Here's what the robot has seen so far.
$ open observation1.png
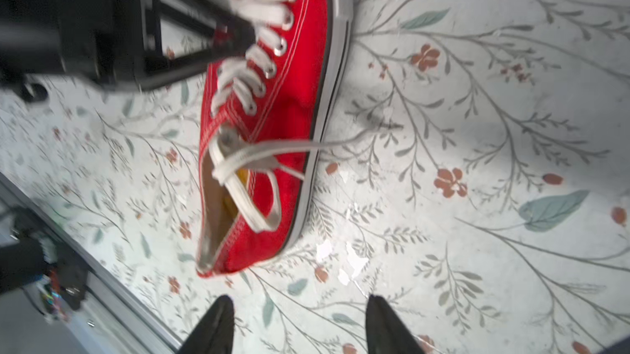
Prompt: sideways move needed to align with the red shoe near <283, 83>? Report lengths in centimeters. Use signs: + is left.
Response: 1.4

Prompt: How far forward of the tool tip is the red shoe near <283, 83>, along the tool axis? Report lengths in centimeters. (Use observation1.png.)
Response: 11.6

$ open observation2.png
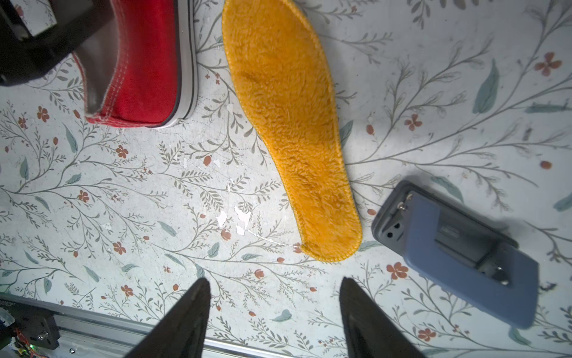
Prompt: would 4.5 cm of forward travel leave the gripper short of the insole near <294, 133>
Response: yes

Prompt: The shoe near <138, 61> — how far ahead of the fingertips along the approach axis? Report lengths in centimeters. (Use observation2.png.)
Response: 10.0

